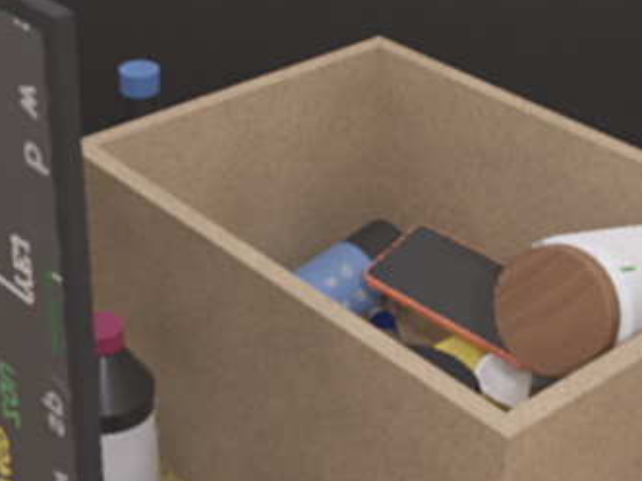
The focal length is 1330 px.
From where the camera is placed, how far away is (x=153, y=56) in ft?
4.61

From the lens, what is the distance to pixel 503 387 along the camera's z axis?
92.7cm

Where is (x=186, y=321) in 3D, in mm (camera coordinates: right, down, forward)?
(-88, 53, 870)

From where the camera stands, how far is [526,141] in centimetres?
98.8

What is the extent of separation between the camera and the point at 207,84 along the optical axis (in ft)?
4.63

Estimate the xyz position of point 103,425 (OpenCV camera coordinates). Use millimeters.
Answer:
(-138, 118, 844)

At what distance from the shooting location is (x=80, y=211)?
0.50m

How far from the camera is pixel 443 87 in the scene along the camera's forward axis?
3.390 ft

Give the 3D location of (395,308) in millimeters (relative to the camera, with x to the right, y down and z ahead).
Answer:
(63, 57, 1142)

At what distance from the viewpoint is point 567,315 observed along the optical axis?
0.82 m

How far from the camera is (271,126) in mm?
1027

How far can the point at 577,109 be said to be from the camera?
136.0cm
